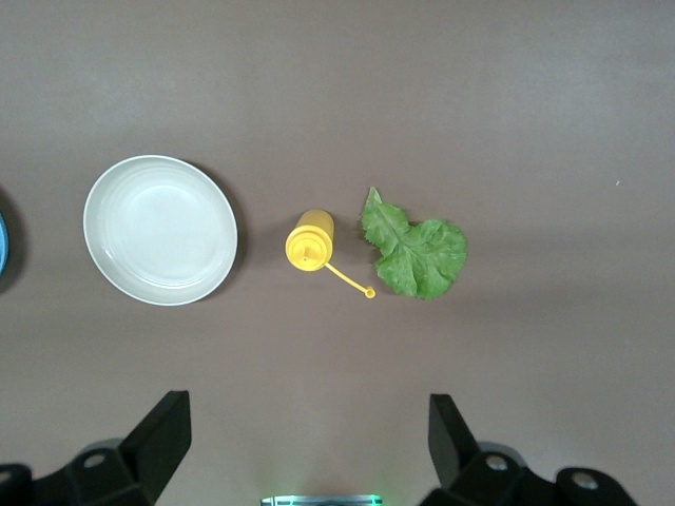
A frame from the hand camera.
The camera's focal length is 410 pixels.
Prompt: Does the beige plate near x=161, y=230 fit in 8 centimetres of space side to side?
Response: No.

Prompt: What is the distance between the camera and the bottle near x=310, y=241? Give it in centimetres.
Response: 39.7 centimetres.

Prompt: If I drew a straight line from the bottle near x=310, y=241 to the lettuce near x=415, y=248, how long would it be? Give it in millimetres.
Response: 189 millimetres.

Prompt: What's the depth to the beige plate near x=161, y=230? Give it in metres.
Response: 0.543 metres.

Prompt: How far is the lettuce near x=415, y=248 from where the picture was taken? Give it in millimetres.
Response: 537 millimetres.

